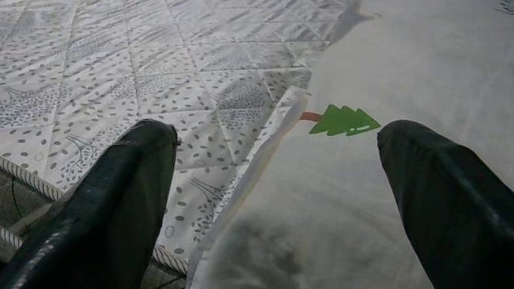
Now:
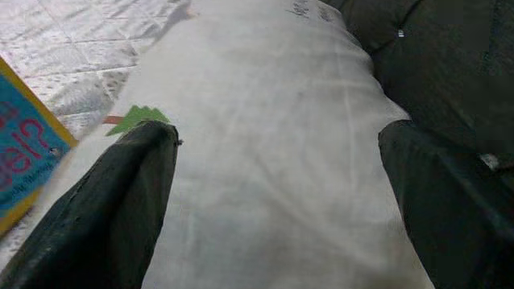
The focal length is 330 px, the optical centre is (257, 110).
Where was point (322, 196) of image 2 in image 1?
out of view
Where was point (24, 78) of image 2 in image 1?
[200, 71]
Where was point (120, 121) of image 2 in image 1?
[319, 119]
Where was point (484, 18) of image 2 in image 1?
out of view
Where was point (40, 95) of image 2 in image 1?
[213, 88]
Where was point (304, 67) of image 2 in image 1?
out of view
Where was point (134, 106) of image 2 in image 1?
[331, 105]
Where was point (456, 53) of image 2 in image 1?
out of view
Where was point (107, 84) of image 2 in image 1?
[268, 83]
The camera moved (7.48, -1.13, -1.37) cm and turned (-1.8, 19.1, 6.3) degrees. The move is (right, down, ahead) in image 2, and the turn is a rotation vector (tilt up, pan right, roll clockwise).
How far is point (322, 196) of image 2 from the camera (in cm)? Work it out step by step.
Same point in image 1: out of view, so can't triangulate
Estimated depth ~ 22.0 cm
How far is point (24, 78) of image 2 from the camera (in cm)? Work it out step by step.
Same point in image 1: (200, 71)
Lens distortion: small
Without the rotation = (200, 71) rotated by (1.8, -19.1, -6.3) degrees = (69, 69)
Disparity in x = 69 - 24 = 45 px
Pixels from centre = 69 - 257 = -188 px
Depth = (focal length * move right - pixels from centre * move ahead) / disparity = (330 * 7.48 - (-188) * (-1.37)) / 45 = (2468.4 - 257.56) / 45 = 2210.84 / 45 = 49.1 cm
